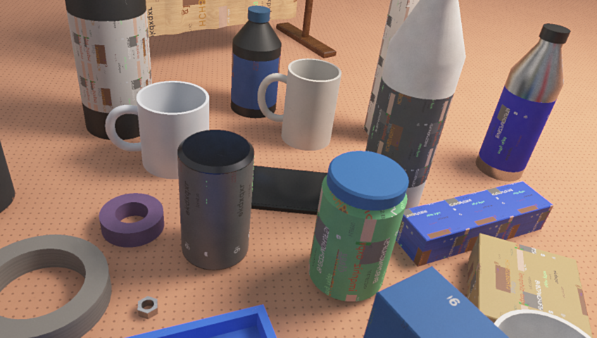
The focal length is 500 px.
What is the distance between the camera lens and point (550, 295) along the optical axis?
44.1cm

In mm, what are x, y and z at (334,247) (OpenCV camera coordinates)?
(31, 67, 423)

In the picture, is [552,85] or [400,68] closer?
[400,68]

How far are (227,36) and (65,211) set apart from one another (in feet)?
1.772

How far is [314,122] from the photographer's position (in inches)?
25.00

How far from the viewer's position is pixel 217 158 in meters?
0.414

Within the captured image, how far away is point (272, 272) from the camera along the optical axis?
1.574 ft

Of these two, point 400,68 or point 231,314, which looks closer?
point 231,314

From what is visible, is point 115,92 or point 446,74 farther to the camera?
point 115,92

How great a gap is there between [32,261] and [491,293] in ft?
1.343

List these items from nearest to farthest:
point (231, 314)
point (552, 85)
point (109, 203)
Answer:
point (231, 314) → point (109, 203) → point (552, 85)

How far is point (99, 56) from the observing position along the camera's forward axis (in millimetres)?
566

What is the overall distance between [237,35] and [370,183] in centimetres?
35.9

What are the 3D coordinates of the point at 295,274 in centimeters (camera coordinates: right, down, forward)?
(-0.3, 10.3, 48.0)

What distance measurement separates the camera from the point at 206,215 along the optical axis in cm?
42.9

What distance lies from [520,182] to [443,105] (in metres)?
0.168

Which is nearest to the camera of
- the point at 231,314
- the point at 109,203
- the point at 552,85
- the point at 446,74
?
the point at 231,314

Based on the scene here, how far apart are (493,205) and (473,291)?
0.123m

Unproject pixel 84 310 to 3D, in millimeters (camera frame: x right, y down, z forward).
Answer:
(-170, 113, 394)

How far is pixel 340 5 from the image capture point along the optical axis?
1.189 m

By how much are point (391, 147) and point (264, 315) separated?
22.1 cm

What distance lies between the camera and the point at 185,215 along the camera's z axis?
442mm

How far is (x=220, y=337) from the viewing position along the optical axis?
0.411 m
